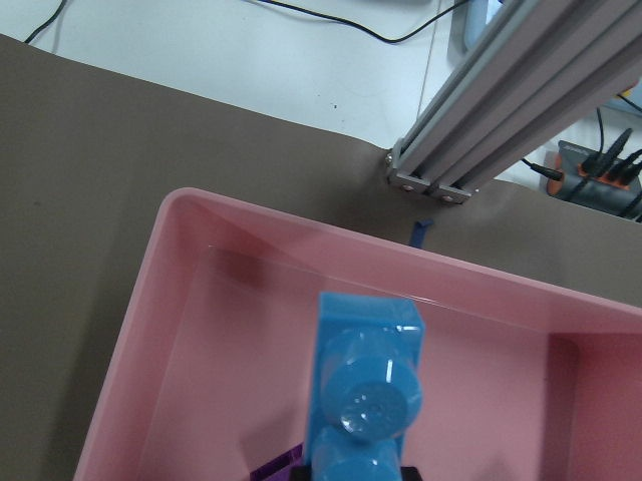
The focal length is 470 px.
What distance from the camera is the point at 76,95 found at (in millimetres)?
359

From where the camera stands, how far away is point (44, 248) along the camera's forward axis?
33.1cm

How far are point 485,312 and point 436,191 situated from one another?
0.322 feet

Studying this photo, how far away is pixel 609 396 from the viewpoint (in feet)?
1.080

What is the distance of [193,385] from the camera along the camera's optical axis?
0.324 meters

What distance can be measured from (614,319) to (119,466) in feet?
1.017

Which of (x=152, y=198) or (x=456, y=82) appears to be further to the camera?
(x=152, y=198)

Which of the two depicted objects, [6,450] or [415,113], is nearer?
[6,450]

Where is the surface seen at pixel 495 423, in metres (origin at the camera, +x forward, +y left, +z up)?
(0.347, -0.129, -0.134)

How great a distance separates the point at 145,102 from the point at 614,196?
46.5 centimetres

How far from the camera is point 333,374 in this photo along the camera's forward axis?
13.6 centimetres

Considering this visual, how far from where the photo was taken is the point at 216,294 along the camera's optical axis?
339 millimetres

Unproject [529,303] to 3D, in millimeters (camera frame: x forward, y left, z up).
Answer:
(300, -133, -39)

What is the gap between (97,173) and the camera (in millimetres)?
348

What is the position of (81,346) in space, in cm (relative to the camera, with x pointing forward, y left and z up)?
(32.1, 16.5, -7.1)

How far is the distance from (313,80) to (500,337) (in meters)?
0.324

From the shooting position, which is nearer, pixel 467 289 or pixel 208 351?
pixel 467 289

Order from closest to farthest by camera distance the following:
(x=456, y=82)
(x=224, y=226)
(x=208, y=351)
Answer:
1. (x=456, y=82)
2. (x=224, y=226)
3. (x=208, y=351)

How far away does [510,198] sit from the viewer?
387mm

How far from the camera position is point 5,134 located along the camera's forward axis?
345 mm

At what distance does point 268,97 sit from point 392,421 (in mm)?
422

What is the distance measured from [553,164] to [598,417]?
281mm

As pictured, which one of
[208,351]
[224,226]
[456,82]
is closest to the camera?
[456,82]
